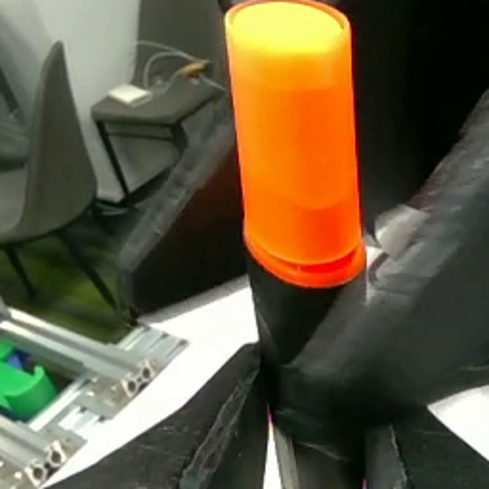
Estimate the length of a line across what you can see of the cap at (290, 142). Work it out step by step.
Actual size ~ 1.5 cm
Edges: (237, 146), (355, 139)
Size in the image = sqrt((355 - 237)**2 + (146 - 139)**2) = 118 px
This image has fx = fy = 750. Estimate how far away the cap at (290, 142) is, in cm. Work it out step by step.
Distance from the camera = focal length * actual size / size in the image = 750 * 1.5 / 118 = 9.5 cm
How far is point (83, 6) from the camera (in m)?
2.504
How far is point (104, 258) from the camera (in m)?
2.453
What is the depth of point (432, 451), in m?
0.091
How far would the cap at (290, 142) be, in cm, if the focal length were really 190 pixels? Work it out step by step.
Distance from the camera = focal length * actual size / size in the image = 190 * 1.5 / 118 = 2.4 cm
